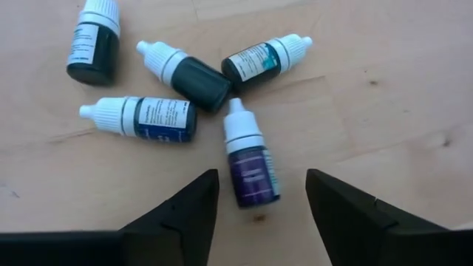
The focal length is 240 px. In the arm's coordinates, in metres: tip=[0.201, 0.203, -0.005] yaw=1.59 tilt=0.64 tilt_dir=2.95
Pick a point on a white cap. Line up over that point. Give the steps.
White cap: pixel (243, 131)
Spot straight below the gripper: (260, 177)
Offset right in the image ≈ -0.010 m
Offset up in the image ≈ 0.018 m
Image right, in the arm's axes = (cos(yaw), sin(yaw)) = (cos(1.59), sin(1.59)) = (-0.019, 1.000)
Image up, in the arm's axes = (-sin(yaw), cos(yaw)) = (-1.000, -0.019)
Move = offset right × image right + offset up × image up = -0.010 × (-0.019, 1.000) + 0.018 × (-1.000, -0.019) = (-0.018, -0.010) m
Target = tip + move = (0.201, 0.203) + (-0.018, -0.010) = (0.183, 0.193) m
Length of the move = √((-0.018)² + (-0.010)²) = 0.021 m
Lined up to begin with (within 0.02 m)? 0.021 ≥ 0.02, so no
